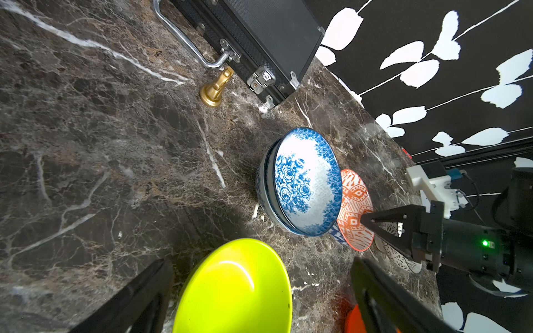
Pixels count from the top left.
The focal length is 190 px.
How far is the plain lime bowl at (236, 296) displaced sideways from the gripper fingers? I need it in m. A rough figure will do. 0.03 meters left
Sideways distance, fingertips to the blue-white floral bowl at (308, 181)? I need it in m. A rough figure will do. 0.07 meters right
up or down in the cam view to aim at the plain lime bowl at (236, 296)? down
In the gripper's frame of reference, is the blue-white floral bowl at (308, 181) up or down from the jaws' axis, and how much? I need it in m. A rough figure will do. 0.06 meters down
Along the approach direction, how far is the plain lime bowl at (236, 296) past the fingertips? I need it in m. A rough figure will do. approximately 0.05 meters
